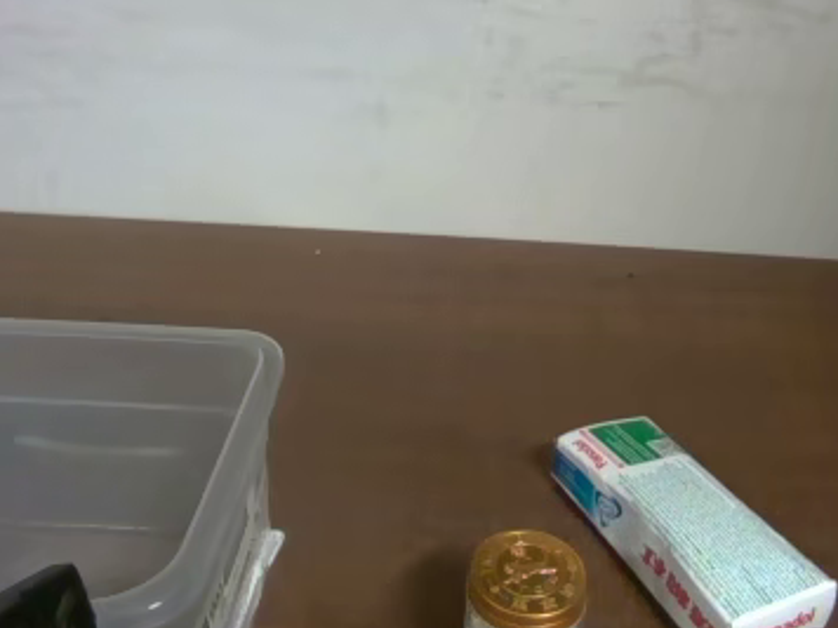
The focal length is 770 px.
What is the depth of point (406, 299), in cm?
52.7
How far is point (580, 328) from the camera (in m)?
0.51
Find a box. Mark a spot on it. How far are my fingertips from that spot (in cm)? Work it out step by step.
Where the fingertips would meet: at (457, 607), depth ≈ 9.5 cm
Box: at (745, 596), depth ≈ 27.3 cm
Ahead = object depth - fingertip depth = 27.3 - 9.5 = 17.8 cm
Right of the fingertips ≈ 10.3 cm
Down from the fingertips ≈ 6.2 cm
Straight-line distance = √(ahead² + right² + down²) = √(17.8² + 10.3² + 6.2²) = 21.5 cm
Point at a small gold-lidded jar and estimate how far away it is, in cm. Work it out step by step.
Pixel: (526, 584)
Edge pixels: (467, 617), (580, 624)
Size in the image = √((580 - 467)² + (624 - 617)²) = 113 px
Actual size ≈ 3.7 cm
Distance = focal length · actual size / size in the image = 770 · 3.7 / 113 = 25.2 cm
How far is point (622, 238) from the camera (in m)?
0.62
